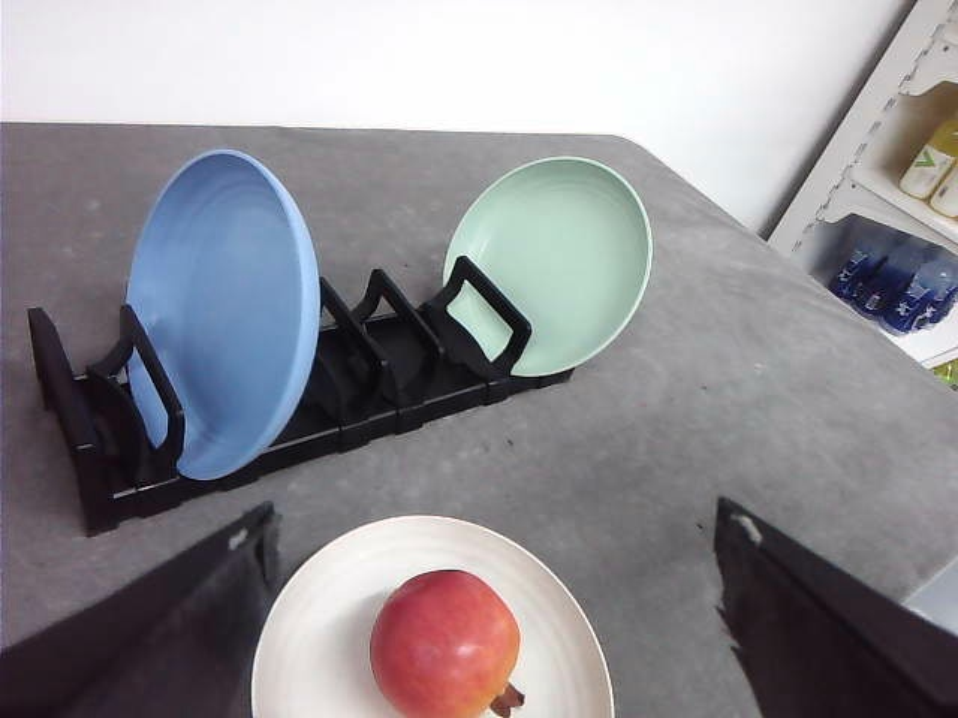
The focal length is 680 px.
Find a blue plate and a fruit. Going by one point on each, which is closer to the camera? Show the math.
Blue plate: pixel (225, 277), depth ~ 45.1 cm
Fruit: pixel (443, 646), depth ~ 34.9 cm
Comparison: 34.9 < 45.1
Answer: fruit
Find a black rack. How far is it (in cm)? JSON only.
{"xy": [413, 374], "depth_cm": 54.9}
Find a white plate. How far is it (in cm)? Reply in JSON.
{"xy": [310, 666], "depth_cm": 37.9}
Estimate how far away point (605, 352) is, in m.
0.70
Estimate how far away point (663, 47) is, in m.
1.10
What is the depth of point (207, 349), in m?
0.46
